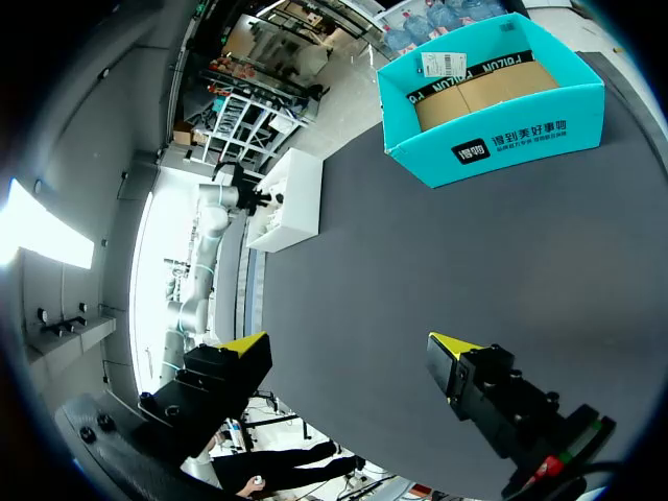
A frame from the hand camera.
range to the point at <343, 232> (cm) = 63
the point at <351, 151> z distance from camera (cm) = 67
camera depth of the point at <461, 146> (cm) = 28
